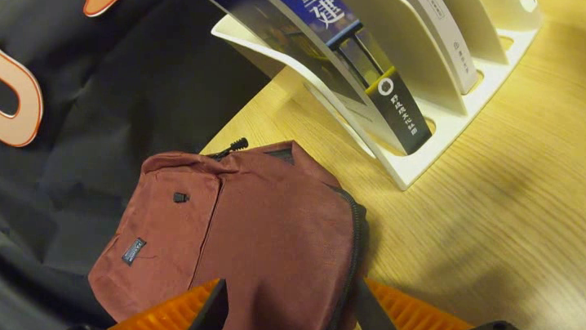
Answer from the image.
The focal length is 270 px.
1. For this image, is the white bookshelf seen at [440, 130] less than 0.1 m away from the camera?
nope
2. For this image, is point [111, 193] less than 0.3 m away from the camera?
nope
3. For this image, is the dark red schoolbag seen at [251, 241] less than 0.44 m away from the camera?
yep
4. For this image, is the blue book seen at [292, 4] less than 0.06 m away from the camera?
nope
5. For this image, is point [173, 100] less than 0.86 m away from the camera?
yep
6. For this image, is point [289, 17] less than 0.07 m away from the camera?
nope
